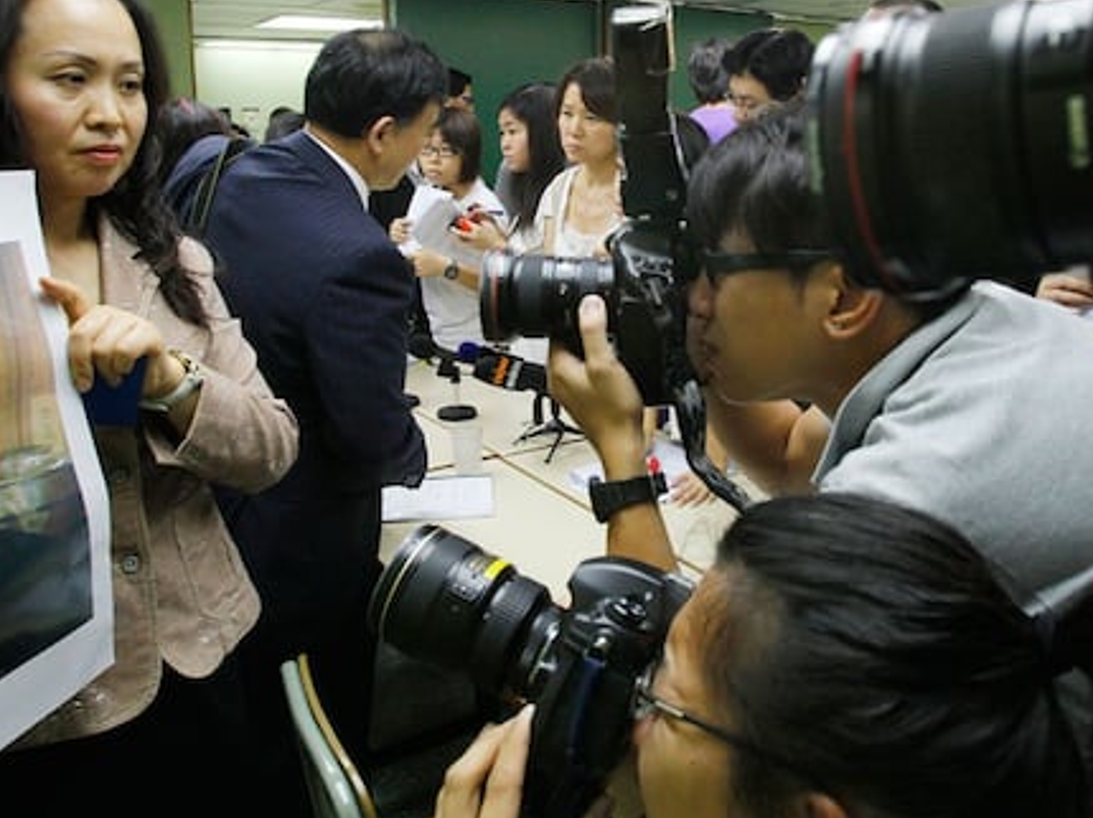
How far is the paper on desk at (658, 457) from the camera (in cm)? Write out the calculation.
Edge pixels: (568, 473), (692, 475)
True size across the line of sight ≈ 25.6 cm
Size in pixels = sqrt((692 - 568)^2 + (475 - 473)^2) = 124 px
Focal length ≈ 1040 px
Distance = focal length * true size / size in pixels = 1040 * 25.6 / 124 = 214.7 cm
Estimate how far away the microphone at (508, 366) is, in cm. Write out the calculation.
Edge pixels: (457, 354), (547, 384)
True size across the line of sight ≈ 14.4 cm
Size in pixels = sqrt((547 - 457)^2 + (384 - 354)^2) = 95 px
Distance = focal length * true size / size in pixels = 1040 * 14.4 / 95 = 157.6 cm
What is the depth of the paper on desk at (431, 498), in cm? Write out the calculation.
Edge pixels: (382, 501), (494, 495)
True size across the line of sight ≈ 22.1 cm
Size in pixels = sqrt((494 - 382)^2 + (501 - 495)^2) = 112 px
Distance = focal length * true size / size in pixels = 1040 * 22.1 / 112 = 205.2 cm
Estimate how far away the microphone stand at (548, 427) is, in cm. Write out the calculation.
Edge pixels: (533, 392), (571, 442)
True size across the line of sight ≈ 15.2 cm
Size in pixels = sqrt((571 - 533)^2 + (442 - 392)^2) = 63 px
Distance = focal length * true size / size in pixels = 1040 * 15.2 / 63 = 250.9 cm
